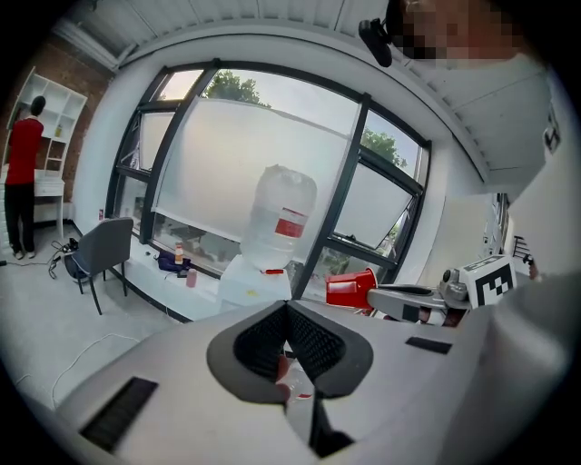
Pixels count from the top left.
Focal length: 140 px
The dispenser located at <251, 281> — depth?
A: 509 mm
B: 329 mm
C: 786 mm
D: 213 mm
A
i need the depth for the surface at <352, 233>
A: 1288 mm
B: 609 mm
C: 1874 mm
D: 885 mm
A
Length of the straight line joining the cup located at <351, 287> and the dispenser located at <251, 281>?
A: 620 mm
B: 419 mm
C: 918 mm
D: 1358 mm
B
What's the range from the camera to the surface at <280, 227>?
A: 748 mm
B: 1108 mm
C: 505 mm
C
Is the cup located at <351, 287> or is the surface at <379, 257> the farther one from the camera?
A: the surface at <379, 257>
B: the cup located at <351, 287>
A
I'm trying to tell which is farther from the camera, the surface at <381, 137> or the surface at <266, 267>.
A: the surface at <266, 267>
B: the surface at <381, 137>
B
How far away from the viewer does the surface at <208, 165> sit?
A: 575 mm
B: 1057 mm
B
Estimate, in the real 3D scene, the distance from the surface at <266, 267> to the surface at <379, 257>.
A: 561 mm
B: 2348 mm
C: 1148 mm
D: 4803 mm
C
